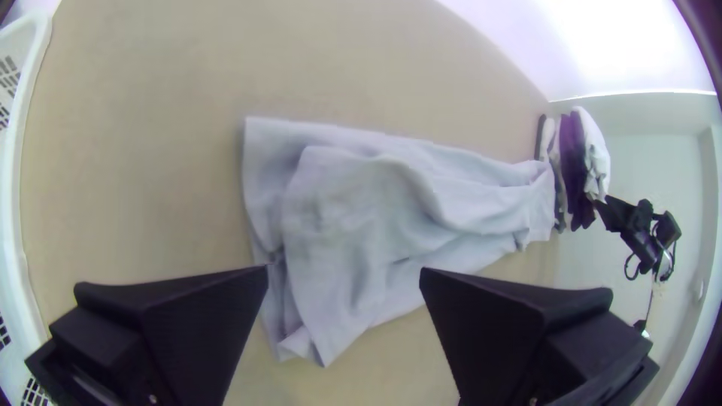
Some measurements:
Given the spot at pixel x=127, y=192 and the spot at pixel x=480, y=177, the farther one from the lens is the spot at pixel x=480, y=177.
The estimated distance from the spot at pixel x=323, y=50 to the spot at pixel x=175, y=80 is 134 mm.
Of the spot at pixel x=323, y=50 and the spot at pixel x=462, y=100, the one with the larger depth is the spot at pixel x=462, y=100.
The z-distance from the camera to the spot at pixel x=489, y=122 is 368 mm.
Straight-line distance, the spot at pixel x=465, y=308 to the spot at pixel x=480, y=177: 306 mm.
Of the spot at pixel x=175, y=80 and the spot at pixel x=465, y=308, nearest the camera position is the spot at pixel x=465, y=308.
